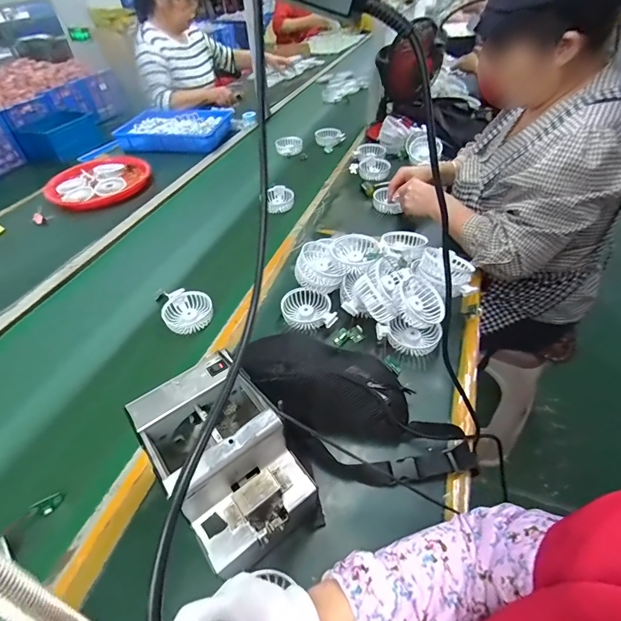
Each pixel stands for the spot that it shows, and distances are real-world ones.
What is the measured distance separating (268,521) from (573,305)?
0.760 m

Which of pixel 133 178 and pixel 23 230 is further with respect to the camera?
pixel 133 178

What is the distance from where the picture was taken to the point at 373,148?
1.071m

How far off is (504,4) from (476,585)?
2.418 feet

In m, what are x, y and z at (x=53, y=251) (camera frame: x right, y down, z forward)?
(-0.701, -0.161, 0.986)

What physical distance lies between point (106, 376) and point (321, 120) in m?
1.081

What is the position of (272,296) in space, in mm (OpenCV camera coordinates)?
(-74, -26, 705)

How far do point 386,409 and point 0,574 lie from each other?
17.48 inches

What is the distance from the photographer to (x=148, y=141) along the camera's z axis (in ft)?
3.938

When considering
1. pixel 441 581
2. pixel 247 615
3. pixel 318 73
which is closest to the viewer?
pixel 247 615

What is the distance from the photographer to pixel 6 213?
94.5 cm

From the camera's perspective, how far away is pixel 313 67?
66.76 inches

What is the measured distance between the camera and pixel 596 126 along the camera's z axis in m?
0.529

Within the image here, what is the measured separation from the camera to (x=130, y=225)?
917 mm

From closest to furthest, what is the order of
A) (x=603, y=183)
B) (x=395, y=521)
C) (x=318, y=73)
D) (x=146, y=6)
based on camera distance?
1. (x=395, y=521)
2. (x=603, y=183)
3. (x=146, y=6)
4. (x=318, y=73)

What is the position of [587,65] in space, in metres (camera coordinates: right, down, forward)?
(0.430, -0.381, 0.562)

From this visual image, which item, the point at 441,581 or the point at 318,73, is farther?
the point at 318,73

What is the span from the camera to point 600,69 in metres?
0.559

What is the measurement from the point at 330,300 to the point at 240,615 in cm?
47.9

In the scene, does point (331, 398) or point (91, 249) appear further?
point (91, 249)

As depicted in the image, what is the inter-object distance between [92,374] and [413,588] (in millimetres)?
529

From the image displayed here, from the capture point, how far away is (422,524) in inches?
17.48

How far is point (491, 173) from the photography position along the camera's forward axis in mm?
690
